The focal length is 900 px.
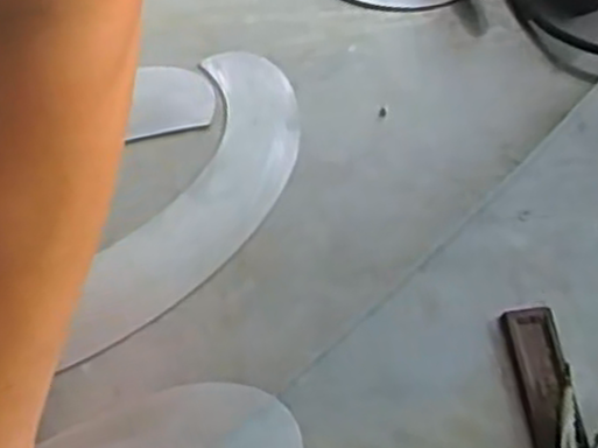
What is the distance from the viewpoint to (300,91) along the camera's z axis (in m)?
0.587

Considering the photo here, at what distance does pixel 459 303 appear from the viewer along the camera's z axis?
0.544 meters

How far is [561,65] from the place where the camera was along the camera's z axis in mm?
622

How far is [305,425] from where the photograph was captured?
19.88 inches

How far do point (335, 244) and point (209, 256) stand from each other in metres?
0.076

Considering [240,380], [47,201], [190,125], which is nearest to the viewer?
[47,201]

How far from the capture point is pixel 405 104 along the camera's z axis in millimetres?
593

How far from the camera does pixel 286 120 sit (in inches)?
22.61

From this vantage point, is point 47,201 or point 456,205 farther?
point 456,205

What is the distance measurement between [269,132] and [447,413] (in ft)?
0.660

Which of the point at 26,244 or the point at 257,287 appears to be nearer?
the point at 26,244

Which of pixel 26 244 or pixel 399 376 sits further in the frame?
pixel 399 376

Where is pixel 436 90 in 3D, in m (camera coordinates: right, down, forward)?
(0.087, -0.086, 0.602)

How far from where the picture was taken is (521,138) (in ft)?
1.926

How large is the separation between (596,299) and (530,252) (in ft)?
0.151

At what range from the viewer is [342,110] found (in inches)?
23.05

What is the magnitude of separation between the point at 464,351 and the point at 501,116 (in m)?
0.158

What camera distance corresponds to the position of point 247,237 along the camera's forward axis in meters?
0.546

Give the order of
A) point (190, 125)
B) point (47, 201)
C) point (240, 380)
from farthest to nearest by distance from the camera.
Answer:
point (190, 125), point (240, 380), point (47, 201)

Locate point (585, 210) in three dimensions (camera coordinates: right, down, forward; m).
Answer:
(0.173, -0.007, 0.575)

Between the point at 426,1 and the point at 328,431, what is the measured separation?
0.305m

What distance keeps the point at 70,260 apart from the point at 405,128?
11.74 inches

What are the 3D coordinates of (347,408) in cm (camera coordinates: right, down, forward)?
(2.7, 10.4, 51.1)
